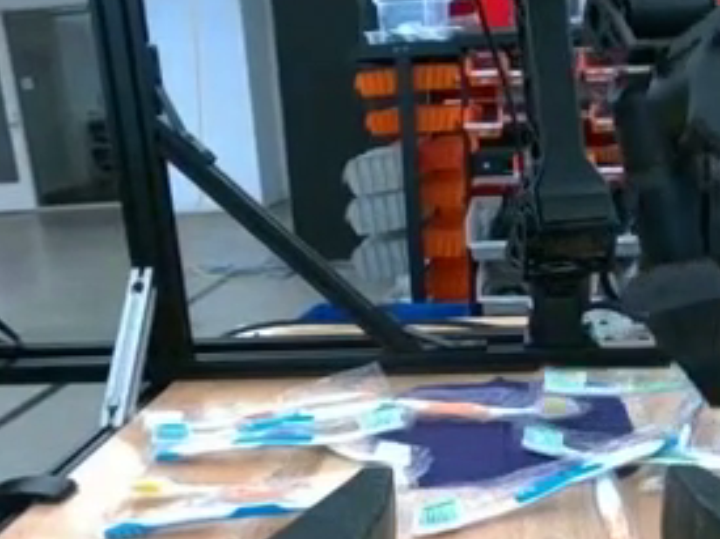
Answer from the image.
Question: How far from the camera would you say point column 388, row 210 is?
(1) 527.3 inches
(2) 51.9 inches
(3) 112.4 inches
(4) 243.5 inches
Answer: (3) 112.4 inches

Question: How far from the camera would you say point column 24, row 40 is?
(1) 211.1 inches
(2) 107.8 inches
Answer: (1) 211.1 inches

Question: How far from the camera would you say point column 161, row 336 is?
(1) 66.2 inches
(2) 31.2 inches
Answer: (2) 31.2 inches

